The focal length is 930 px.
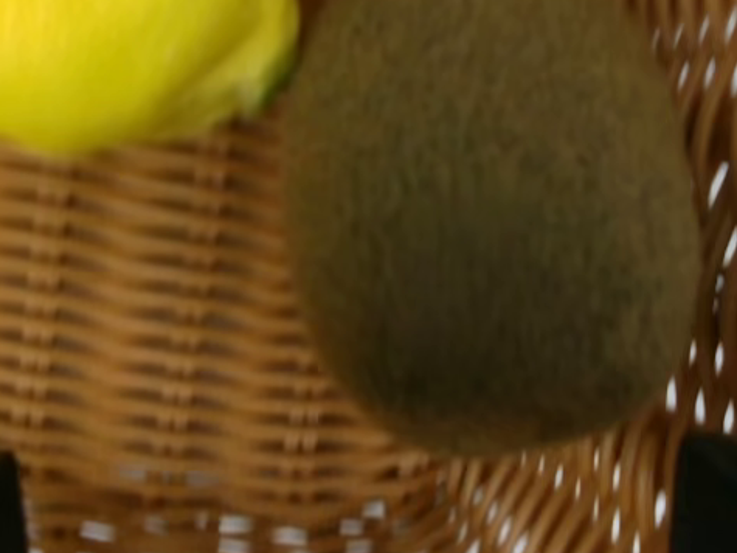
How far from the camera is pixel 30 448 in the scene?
0.20m

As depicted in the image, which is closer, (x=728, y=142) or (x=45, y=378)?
(x=728, y=142)

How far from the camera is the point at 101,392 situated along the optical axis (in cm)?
19.5

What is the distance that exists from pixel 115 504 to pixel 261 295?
0.179 feet

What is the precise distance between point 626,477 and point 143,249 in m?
0.10

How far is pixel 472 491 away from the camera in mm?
205

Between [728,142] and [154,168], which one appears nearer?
[728,142]

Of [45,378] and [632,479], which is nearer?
[632,479]

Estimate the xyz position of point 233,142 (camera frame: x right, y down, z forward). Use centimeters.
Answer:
(-2.8, -2.8, 19.0)

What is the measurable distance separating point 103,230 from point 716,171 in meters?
0.12

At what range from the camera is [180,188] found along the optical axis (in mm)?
191

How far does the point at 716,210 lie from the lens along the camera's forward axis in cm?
15.5

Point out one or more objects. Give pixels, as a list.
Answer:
- yellow lemon (56, 0)
- brown kiwi (492, 193)

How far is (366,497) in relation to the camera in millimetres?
205

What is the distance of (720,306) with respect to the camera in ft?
0.51

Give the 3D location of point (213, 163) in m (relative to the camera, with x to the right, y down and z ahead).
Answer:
(-0.032, -0.023, 0.191)

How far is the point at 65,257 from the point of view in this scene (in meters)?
0.19

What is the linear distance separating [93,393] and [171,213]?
42mm
